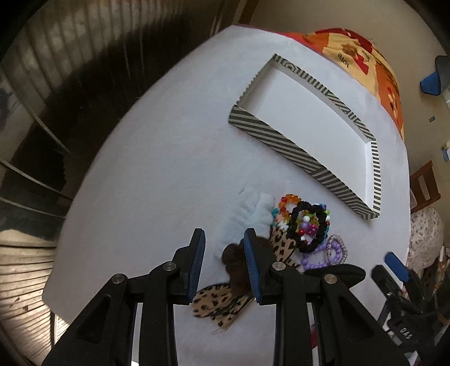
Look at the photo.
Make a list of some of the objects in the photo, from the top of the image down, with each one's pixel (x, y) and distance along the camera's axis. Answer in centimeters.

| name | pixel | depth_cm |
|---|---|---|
| striped box | [242, 119] | 21.4 |
| orange beaded bracelet | [289, 198] | 21.7 |
| purple beaded bracelet | [335, 242] | 22.4 |
| leopard print scrunchie | [217, 302] | 14.6 |

